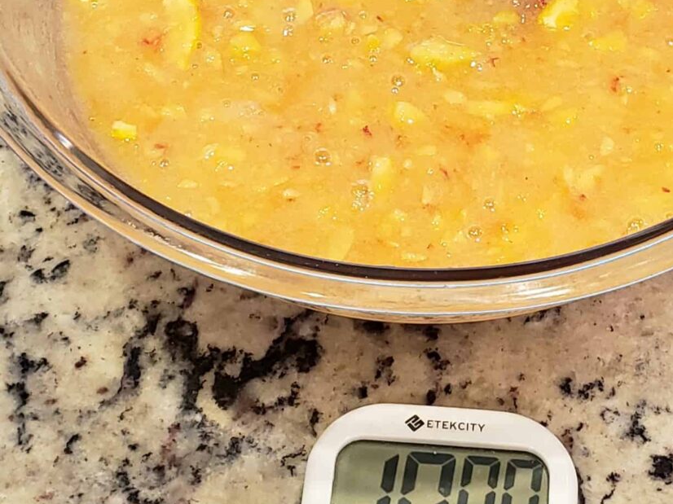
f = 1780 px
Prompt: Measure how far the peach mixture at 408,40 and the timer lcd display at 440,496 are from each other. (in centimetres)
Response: 15.6 centimetres

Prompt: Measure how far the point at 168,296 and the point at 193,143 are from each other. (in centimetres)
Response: 4.7 centimetres

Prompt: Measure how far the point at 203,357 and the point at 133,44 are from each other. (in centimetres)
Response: 11.0 centimetres

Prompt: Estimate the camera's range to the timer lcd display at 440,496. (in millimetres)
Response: 464 millimetres, roughly.

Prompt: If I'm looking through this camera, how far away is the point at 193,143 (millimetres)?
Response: Roughly 531 millimetres.

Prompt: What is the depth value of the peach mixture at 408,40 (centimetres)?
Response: Its depth is about 55.9 centimetres.

